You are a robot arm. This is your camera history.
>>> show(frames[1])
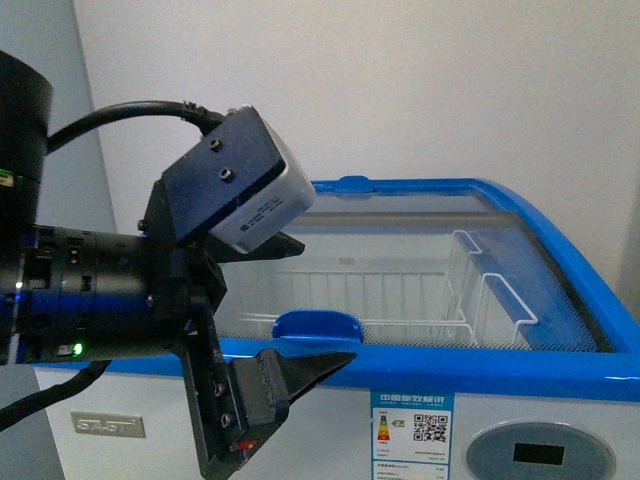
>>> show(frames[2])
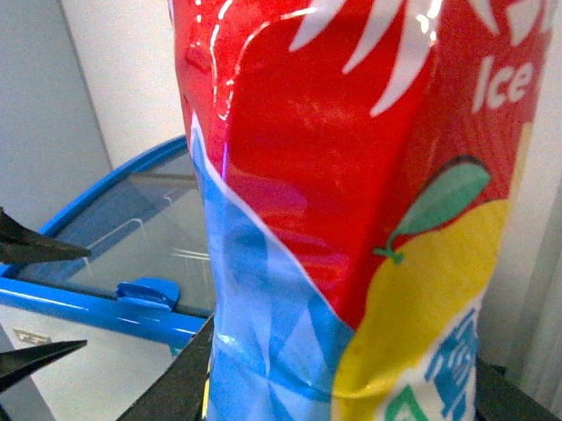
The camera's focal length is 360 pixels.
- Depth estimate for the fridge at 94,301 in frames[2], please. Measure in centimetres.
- 48.5 cm
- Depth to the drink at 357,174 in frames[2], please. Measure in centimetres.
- 5.3 cm
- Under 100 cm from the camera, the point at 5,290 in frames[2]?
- yes
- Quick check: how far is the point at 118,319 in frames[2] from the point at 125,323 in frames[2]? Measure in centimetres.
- 1.1 cm
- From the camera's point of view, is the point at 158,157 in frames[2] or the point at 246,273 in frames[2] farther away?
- the point at 158,157 in frames[2]
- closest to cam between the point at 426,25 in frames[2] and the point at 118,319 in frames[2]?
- the point at 426,25 in frames[2]
